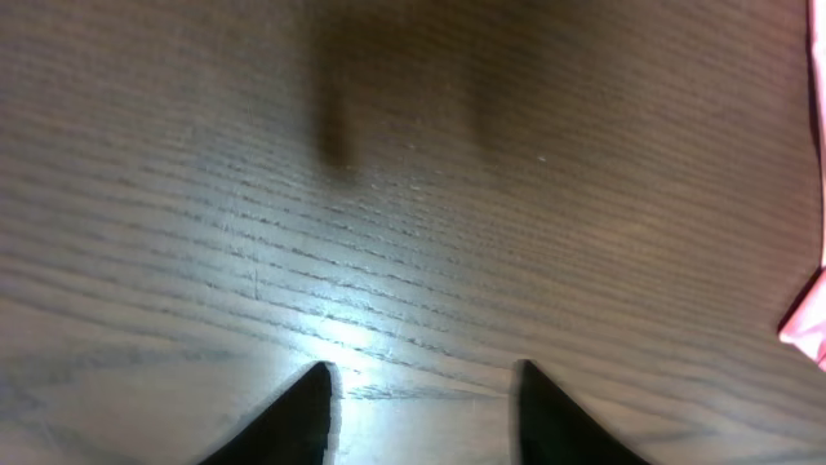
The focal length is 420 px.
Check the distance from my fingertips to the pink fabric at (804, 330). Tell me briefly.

The pink fabric at (804, 330) is 7.8 inches away.

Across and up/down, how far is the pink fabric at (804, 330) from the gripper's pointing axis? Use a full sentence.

It's 6.9 inches right and 1.9 inches down in the gripper's frame.

